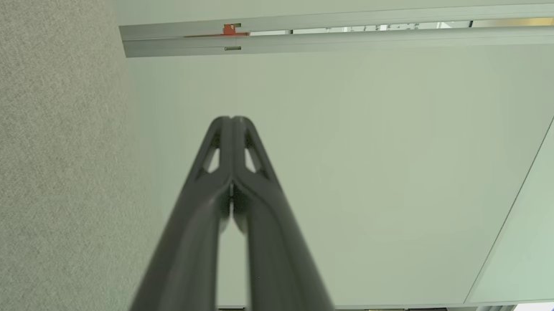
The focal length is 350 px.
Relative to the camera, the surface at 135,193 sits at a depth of 42 cm.
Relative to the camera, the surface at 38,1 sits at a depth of 21 cm.
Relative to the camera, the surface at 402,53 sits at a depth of 73 cm.
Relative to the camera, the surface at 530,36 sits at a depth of 72 cm.
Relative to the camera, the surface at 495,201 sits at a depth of 100 cm.
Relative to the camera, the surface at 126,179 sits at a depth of 39 cm.
